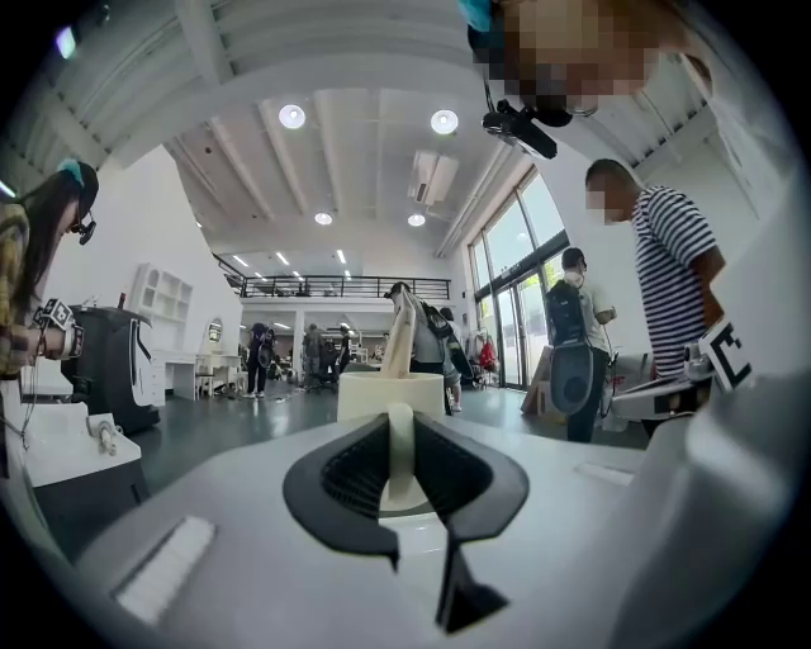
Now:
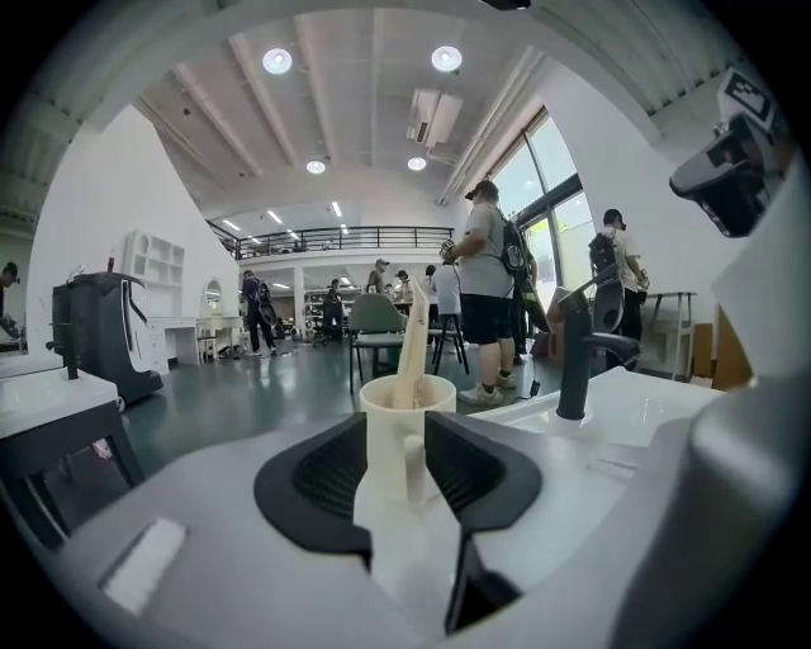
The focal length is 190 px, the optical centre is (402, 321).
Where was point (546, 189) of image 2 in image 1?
[536, 245]
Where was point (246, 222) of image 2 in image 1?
[254, 260]
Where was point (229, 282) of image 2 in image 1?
[232, 321]
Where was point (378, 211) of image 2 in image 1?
[379, 261]
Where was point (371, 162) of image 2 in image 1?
[375, 216]
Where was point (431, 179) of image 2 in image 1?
[430, 233]
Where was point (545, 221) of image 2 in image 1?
[536, 276]
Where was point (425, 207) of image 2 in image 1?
[423, 259]
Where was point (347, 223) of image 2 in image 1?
[350, 271]
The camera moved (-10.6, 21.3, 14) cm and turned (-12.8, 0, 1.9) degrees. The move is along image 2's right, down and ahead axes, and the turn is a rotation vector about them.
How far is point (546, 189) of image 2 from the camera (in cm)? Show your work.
Match in image 1: (536, 245)
Lens distortion: too large to triangulate
Depth ≈ 271.6 cm
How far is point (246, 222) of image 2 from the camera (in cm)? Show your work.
Match in image 1: (254, 260)
Lens distortion: too large to triangulate
Depth ≈ 578.7 cm
